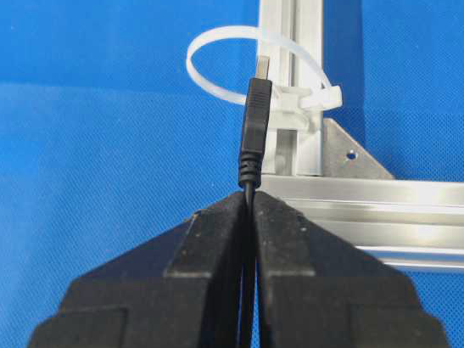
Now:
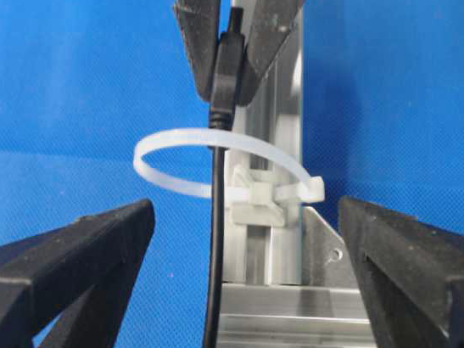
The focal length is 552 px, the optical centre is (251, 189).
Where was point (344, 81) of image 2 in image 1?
[360, 28]
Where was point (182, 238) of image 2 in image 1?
[221, 155]
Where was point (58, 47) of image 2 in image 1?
[114, 5]
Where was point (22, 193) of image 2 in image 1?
[85, 119]
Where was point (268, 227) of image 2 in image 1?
[295, 131]
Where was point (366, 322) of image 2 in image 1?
[378, 204]
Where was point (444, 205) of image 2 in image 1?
[448, 127]
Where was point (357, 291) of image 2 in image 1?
[370, 181]
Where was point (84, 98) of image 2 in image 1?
[136, 44]
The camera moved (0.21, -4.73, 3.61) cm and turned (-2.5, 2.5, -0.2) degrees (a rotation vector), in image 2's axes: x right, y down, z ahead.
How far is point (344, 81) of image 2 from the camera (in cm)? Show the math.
Same point in image 1: (360, 28)
Lens distortion: small
With the camera's turn undone = (360, 28) rotated by (2.5, -2.5, 0.2) degrees = (337, 3)
Disparity in y = 3 - 81 = -78 px
Pixels from centre = 3 - 189 = -186 px
Depth = (focal length * move down - pixels from centre * move ahead) / disparity = (552 * (-4.73) - (-186) * 3.61) / (-78) = (-2610.96 - (-671.46)) / (-78) = -1939.5 / (-78) = 24.9 cm
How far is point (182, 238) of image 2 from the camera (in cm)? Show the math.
Same point in image 1: (221, 155)
Lens distortion: small
With the camera's turn undone = (221, 155) rotated by (2.5, -2.5, 0.2) degrees = (197, 130)
Disparity in y = 130 - 238 = -108 px
Pixels from centre = 130 - 189 = -59 px
Depth = (focal length * move down - pixels from centre * move ahead) / disparity = (552 * (-4.73) - (-59) * 3.61) / (-108) = (-2610.96 - (-212.99)) / (-108) = -2397.97 / (-108) = 22.2 cm
